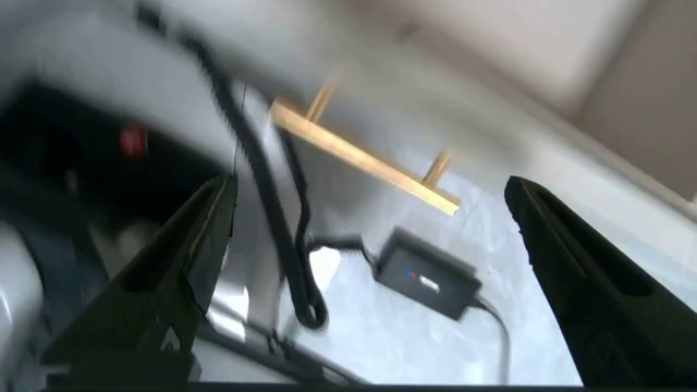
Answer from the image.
**Question:** I need to know which is nearer the camera, the spot at (255, 288) or the spot at (561, 86).
**Answer:** The spot at (561, 86).

**Question:** How much distance separates the camera from the spot at (182, 45)?
**Answer:** That's 41.4 centimetres.

**Question:** please estimate depth for the spot at (494, 27)
**Answer:** Approximately 31.8 centimetres.

**Question:** Tell me the distance between the camera and the spot at (212, 114).
**Answer:** Depth: 43.4 centimetres.

**Question:** Using depth, how far is the spot at (182, 45) from the spot at (227, 125)?
**Answer:** That's roughly 10.3 centimetres.

**Question:** Estimate depth: the spot at (450, 341).
**Answer:** The spot at (450, 341) sits about 80.7 centimetres away.

**Question:** For this image, determine the depth of the spot at (227, 125).
**Answer:** Its depth is about 43.7 centimetres.

**Question:** The spot at (212, 114) to the spot at (450, 341), how far?
**Answer:** roughly 69.7 centimetres

